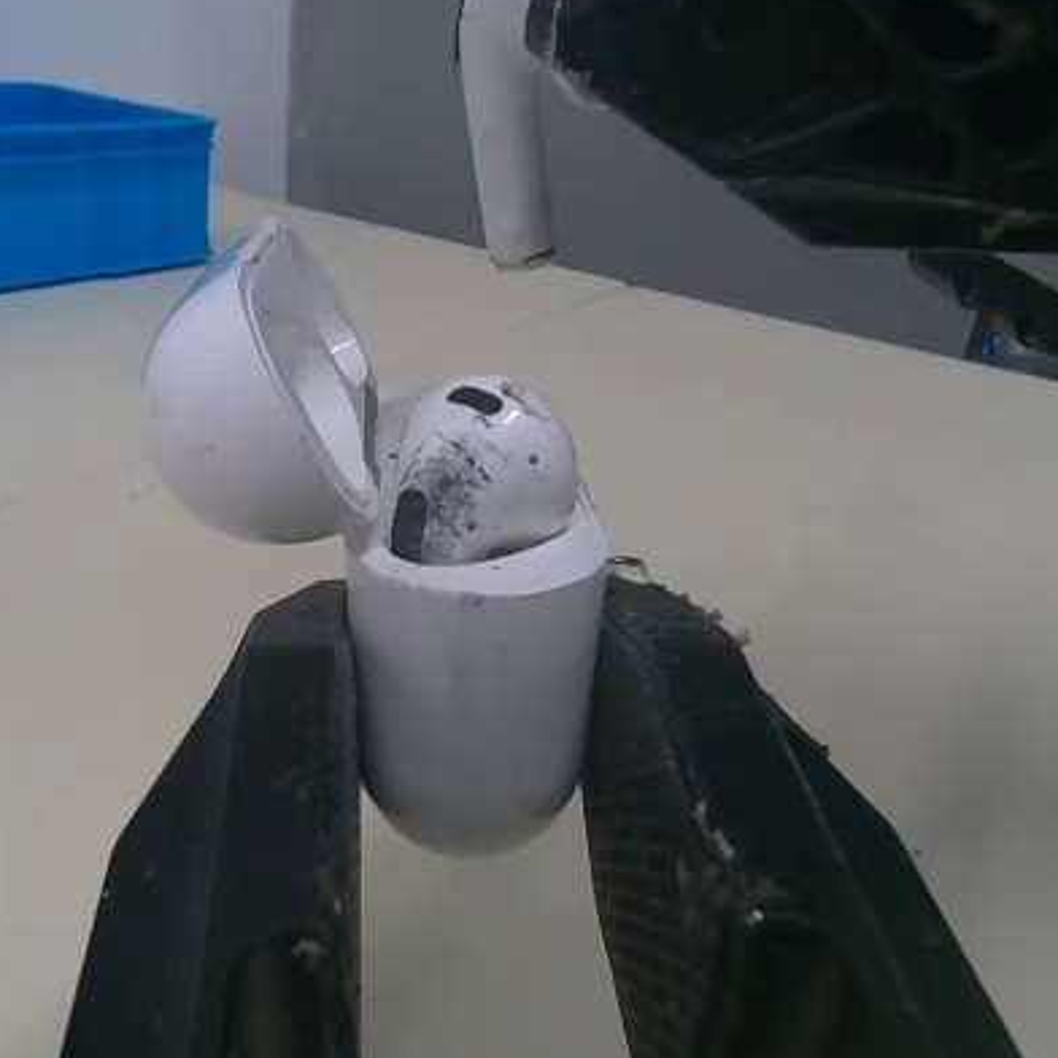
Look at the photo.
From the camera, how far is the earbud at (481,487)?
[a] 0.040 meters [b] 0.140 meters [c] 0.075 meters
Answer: [c] 0.075 meters
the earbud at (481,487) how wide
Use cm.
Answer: 1.3 centimeters
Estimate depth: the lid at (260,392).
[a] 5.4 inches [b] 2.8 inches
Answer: [b] 2.8 inches
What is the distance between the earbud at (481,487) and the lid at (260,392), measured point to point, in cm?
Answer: 1.7 centimeters
